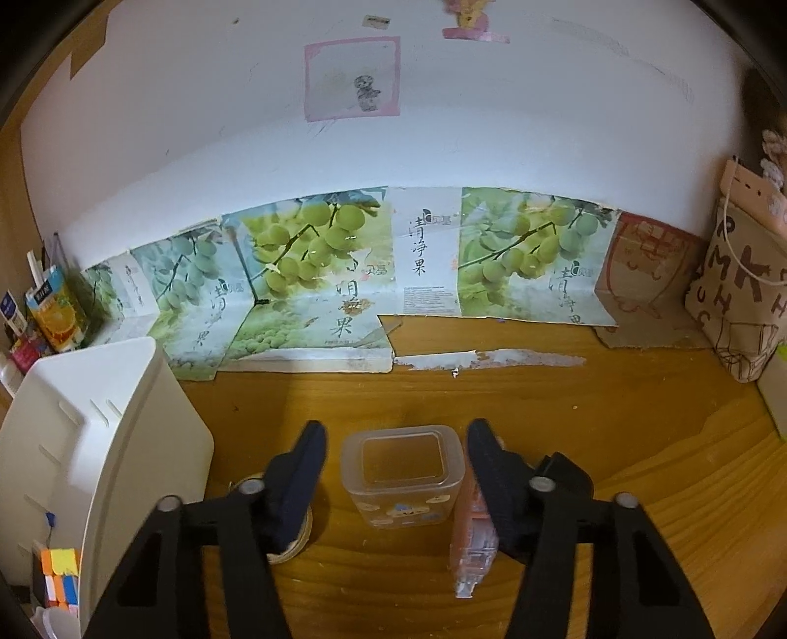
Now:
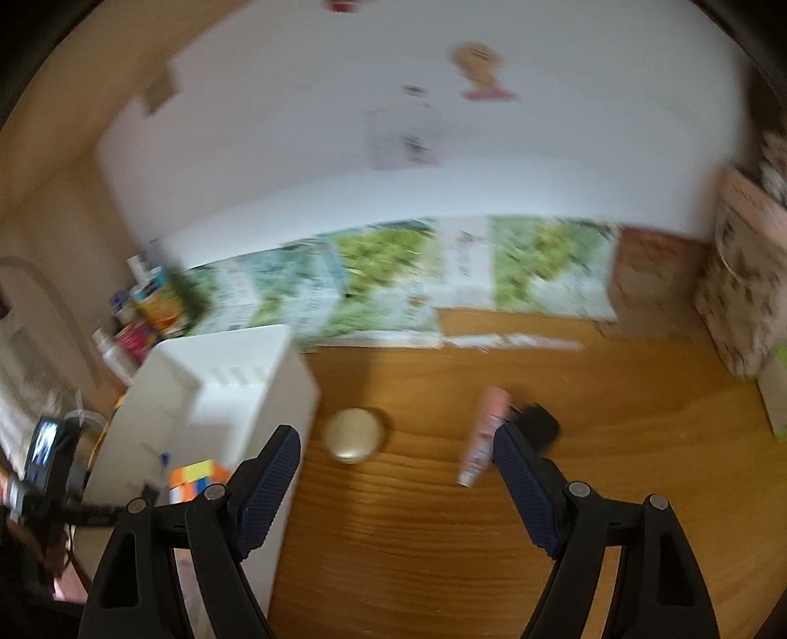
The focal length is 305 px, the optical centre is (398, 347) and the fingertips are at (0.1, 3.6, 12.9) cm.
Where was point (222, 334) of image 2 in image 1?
[93, 351]
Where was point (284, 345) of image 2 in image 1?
[153, 367]
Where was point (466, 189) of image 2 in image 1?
[431, 150]
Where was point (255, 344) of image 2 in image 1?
[123, 365]
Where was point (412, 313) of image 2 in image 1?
[348, 324]
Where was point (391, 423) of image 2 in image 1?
[323, 493]
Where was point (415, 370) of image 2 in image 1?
[354, 403]
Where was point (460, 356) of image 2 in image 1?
[417, 382]
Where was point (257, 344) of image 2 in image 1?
[124, 364]
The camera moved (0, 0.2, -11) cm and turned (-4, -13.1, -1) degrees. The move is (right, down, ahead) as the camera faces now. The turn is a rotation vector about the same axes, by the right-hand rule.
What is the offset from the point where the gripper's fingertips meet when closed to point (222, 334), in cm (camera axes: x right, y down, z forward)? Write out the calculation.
Same point in image 1: (93, 351)
Lens distortion: too large to triangulate
Depth by eye ≈ 28.7 cm
Right of the camera ≈ -18.8 cm
Down from the camera ≈ -1.4 cm
Offset = (right, down, depth) − fingertips = (-18.8, -1.4, 28.7) − (0.1, 3.6, 12.9) = (-18.9, -5.0, 15.8) cm
Between the fingers? no
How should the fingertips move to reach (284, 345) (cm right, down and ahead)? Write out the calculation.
Same point in image 1: (153, 367)
Lens distortion: too large to triangulate
Depth by eye ≈ 24.6 cm
Right of the camera ≈ -9.7 cm
Down from the camera ≈ -0.2 cm
Offset = (right, down, depth) − fingertips = (-9.7, -0.2, 24.6) − (0.1, 3.6, 12.9) = (-9.8, -3.8, 11.7) cm
Between the fingers? no
